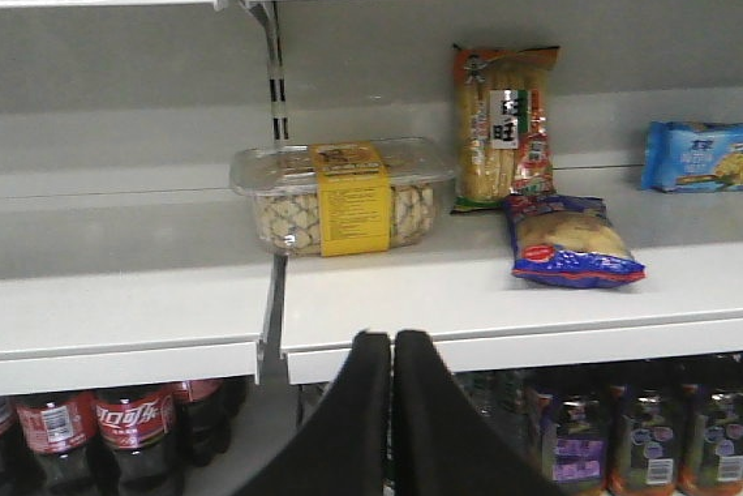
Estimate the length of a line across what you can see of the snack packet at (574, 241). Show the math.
Actual size ~ 10.5 cm
Opposite edges: (511, 241), (622, 241)
Size in the image = 622 - 511 = 111 px
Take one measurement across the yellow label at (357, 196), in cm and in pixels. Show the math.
Actual size ~ 7.1 cm
Opposite edges: (319, 201), (391, 192)
Size in the image = sqrt((391 - 319)**2 + (201 - 192)**2) = 73 px
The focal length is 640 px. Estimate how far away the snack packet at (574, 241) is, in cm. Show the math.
Distance = focal length * actual size / size in the image = 640 * 10.5 / 111 = 60.5 cm
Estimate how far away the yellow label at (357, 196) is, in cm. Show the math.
Distance = focal length * actual size / size in the image = 640 * 7.1 / 73 = 62.2 cm
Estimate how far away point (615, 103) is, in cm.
85.0
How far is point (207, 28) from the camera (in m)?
0.766
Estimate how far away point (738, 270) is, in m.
0.620
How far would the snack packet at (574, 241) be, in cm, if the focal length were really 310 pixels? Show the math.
Distance = focal length * actual size / size in the image = 310 * 10.5 / 111 = 29.3 cm
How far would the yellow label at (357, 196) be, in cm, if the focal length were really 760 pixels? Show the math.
Distance = focal length * actual size / size in the image = 760 * 7.1 / 73 = 73.9 cm
